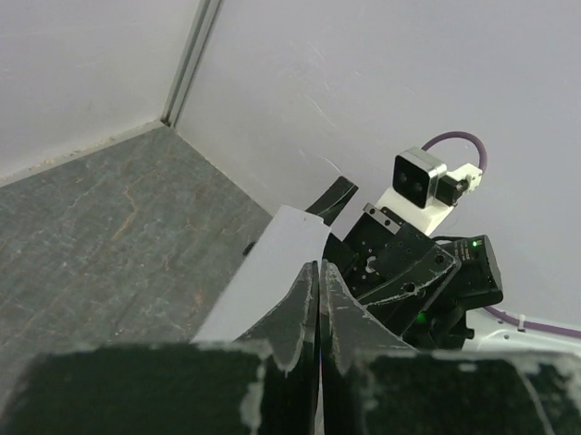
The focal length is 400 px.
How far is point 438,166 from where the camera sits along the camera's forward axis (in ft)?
1.070

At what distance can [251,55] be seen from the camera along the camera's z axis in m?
0.784

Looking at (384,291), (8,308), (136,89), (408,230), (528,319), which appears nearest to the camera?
(384,291)

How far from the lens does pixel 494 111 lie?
24.33 inches

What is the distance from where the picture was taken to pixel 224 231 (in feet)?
2.598

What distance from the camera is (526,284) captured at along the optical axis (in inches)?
28.55

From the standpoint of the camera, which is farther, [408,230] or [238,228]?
[238,228]

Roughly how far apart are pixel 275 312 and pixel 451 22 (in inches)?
25.37

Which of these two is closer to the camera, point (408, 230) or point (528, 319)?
point (408, 230)

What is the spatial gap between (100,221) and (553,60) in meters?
0.747

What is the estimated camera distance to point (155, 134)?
87.5cm

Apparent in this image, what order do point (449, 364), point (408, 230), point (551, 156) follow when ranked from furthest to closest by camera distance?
point (551, 156) > point (408, 230) > point (449, 364)

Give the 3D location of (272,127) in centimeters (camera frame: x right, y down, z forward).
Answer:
(-3.6, -18.5, 83.6)

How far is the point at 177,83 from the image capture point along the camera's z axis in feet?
2.877

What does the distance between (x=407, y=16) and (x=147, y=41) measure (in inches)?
17.52

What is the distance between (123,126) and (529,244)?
820mm

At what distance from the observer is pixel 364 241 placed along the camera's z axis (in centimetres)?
36.8

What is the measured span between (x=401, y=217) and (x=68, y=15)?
0.523 meters

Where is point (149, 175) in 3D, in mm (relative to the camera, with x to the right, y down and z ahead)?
(-269, -80, 796)

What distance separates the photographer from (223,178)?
886 mm

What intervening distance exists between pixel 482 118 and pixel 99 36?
61.2 centimetres

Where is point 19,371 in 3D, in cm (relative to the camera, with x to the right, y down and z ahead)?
(-32.4, 18.6, 50.6)

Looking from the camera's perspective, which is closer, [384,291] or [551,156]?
[384,291]
